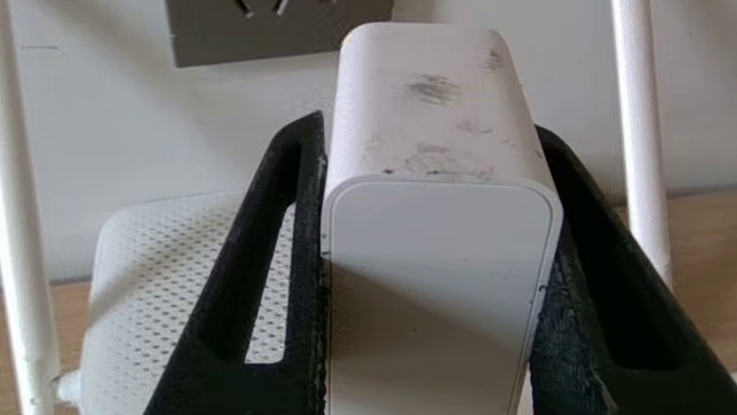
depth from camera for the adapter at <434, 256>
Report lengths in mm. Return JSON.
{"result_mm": 95}

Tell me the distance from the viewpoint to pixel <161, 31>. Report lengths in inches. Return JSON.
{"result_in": 11.2}

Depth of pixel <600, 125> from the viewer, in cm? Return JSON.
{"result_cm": 36.4}

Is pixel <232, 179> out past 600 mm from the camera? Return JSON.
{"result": false}

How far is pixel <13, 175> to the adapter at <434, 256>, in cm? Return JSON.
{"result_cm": 20.7}

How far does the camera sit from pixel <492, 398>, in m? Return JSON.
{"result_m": 0.111}

